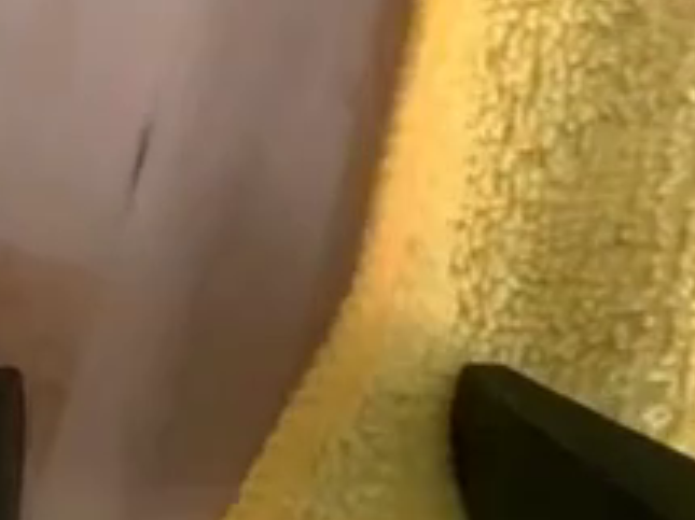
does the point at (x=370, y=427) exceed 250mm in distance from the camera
no
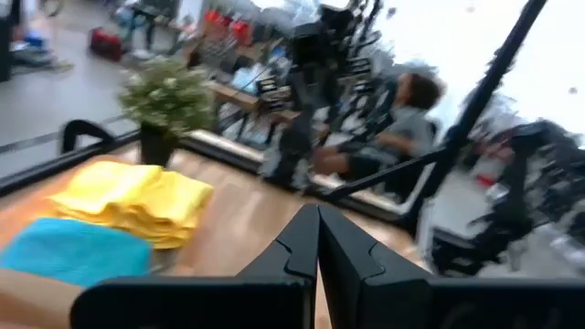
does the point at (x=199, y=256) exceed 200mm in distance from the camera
yes
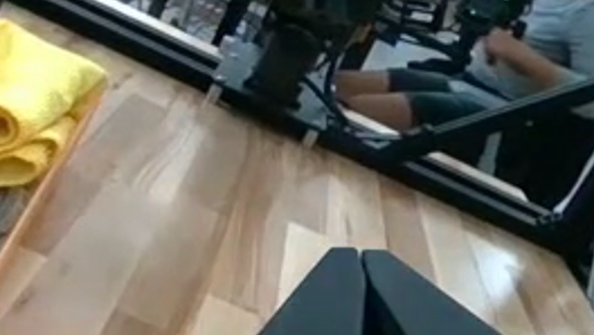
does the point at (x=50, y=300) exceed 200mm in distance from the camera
yes
